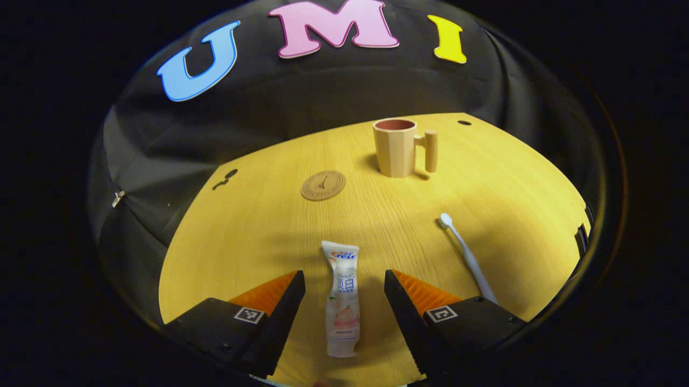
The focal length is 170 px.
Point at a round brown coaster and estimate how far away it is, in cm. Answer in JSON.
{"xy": [323, 186], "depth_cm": 33.6}
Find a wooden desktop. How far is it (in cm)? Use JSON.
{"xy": [258, 236], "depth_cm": 26.4}
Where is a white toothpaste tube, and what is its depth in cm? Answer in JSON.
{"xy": [342, 301], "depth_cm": 14.7}
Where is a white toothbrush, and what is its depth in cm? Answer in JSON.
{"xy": [468, 255], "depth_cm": 16.3}
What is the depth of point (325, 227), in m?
0.257
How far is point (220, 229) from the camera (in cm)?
29.1
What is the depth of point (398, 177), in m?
0.310
